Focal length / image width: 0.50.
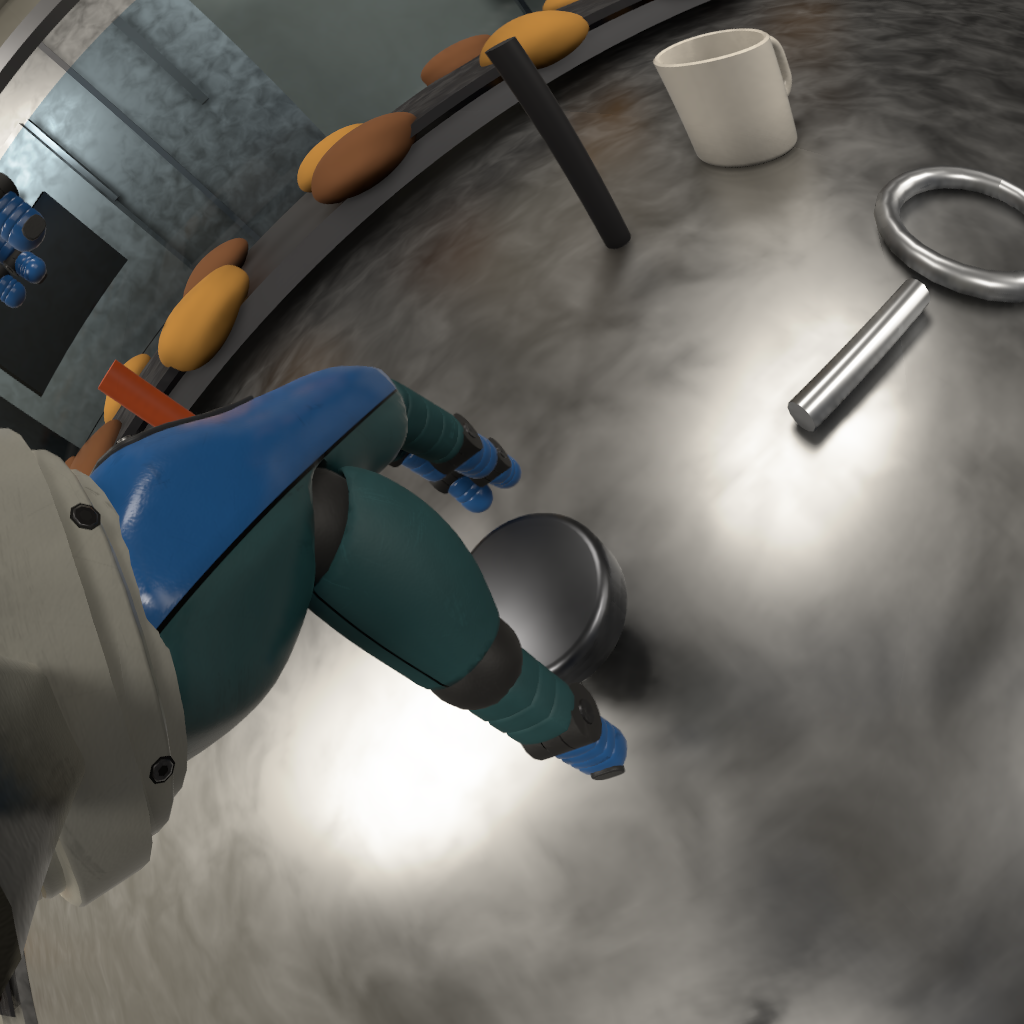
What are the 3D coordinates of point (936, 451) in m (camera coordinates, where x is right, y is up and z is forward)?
(0.170, 0.024, 0.155)

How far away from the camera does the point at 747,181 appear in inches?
11.11

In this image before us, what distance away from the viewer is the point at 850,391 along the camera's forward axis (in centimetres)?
18.1

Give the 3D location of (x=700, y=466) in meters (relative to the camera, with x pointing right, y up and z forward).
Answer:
(0.082, 0.020, 0.213)

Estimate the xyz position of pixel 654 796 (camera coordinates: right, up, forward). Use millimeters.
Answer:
(52, -103, 161)

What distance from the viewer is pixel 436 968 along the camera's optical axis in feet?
0.528

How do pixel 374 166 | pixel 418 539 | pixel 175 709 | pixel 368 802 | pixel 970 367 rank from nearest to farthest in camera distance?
pixel 175 709, pixel 418 539, pixel 970 367, pixel 368 802, pixel 374 166

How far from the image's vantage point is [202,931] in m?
0.232

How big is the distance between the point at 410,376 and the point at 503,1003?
0.388m

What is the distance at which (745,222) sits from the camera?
0.265 m

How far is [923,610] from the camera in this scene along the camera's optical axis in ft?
0.450

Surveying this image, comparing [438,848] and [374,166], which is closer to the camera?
[438,848]

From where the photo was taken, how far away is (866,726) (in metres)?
0.133

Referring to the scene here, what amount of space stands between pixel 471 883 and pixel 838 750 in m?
0.154

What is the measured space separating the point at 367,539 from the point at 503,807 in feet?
0.522

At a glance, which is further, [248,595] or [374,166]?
[374,166]

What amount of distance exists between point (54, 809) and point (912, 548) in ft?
0.712

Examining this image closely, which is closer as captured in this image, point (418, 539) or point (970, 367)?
point (418, 539)

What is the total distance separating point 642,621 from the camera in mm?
196

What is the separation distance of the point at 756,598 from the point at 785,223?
234 mm

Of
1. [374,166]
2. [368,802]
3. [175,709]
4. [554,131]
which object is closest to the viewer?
[175,709]

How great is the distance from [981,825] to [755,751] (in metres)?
0.091

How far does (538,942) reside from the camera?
0.150 m
